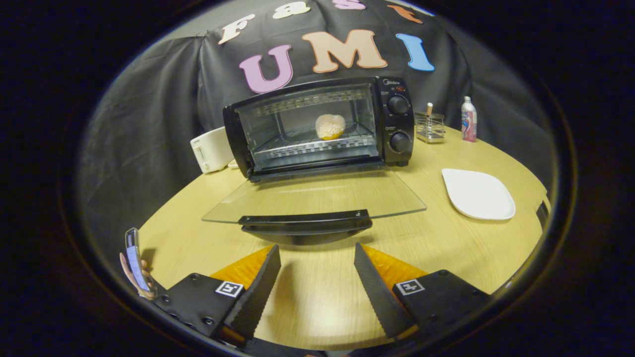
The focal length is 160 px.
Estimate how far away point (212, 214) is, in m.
0.262
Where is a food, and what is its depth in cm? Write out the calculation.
Pixel: (329, 123)
Endpoints: (315, 127), (344, 127)
Span in the image = 344 - 315 = 29 px
True span ≈ 5.2 cm
Distance = focal length · true span / span in the image = 160 · 5.2 / 29 = 28.7 cm
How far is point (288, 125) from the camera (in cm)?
46.3
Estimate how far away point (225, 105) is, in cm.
67.3
